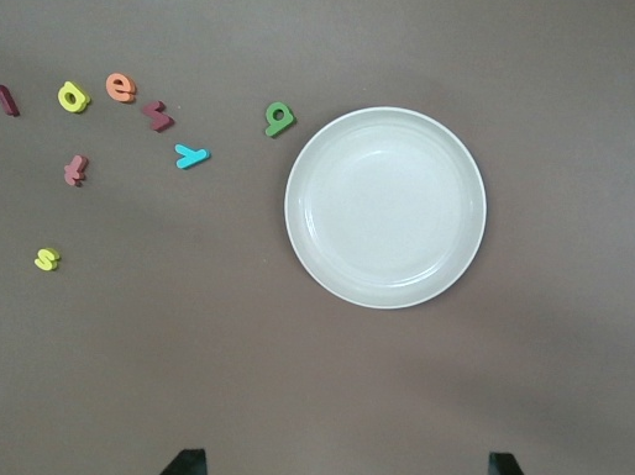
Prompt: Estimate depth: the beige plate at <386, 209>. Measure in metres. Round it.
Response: It's 0.49 metres away.

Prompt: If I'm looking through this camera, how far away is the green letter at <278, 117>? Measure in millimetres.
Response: 474 millimetres or so.

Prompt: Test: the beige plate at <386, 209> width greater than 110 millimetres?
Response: yes

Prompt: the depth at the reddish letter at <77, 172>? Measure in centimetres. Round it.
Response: Roughly 50 centimetres.

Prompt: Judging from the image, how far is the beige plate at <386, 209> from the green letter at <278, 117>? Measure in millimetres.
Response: 140 millimetres or so.

